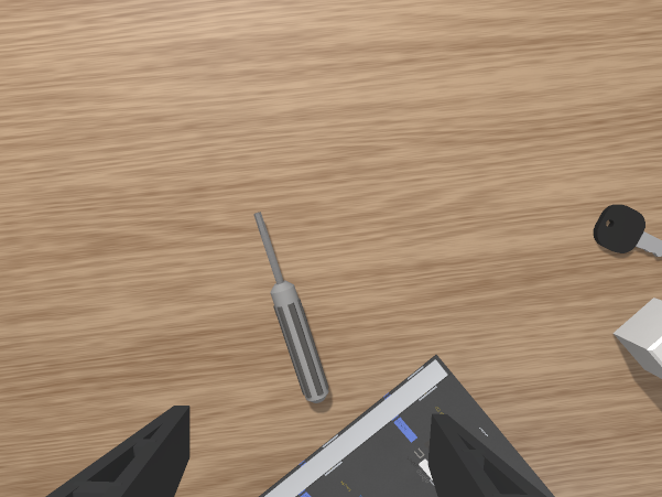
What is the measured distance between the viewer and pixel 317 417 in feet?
0.815

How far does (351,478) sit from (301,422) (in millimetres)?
38

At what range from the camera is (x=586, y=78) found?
234 millimetres

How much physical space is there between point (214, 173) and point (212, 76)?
44 mm

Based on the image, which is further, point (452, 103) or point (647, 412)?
point (647, 412)

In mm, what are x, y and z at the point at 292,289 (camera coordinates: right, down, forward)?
(-18, 19, 229)

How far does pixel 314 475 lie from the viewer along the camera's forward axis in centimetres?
23.4

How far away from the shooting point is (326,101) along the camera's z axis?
0.228 metres

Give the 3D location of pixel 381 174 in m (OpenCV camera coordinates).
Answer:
(0.024, -0.036, 0.234)

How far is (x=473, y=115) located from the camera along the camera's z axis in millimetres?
233

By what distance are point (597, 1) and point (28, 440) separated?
0.349m

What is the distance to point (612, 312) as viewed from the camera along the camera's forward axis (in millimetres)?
251

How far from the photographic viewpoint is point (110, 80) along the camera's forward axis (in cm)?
22.1

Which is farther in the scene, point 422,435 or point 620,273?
point 620,273

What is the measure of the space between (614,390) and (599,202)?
100 millimetres

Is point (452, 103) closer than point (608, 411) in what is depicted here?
Yes

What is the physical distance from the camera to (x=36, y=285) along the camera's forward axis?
23.1 cm
